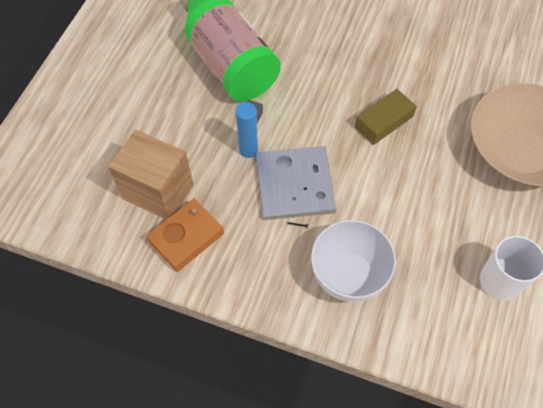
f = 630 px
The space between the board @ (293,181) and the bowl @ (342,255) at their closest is 4 centimetres.
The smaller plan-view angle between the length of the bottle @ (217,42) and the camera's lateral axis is 57°.
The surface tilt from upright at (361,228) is 8°.
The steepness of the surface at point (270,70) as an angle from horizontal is 90°.
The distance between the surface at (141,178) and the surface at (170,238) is 7 centimetres.
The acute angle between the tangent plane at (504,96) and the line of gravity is 40°.
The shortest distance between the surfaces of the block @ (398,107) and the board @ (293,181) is 5 centimetres.
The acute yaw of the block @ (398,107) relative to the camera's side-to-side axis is 39°.
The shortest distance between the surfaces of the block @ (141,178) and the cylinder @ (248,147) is 6 centimetres.
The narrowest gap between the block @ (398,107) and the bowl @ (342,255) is 12 centimetres.
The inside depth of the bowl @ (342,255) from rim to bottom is 4 centimetres.
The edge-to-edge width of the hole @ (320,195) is 1 centimetre.
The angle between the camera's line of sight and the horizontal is 62°.
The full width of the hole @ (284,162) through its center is 2 centimetres.
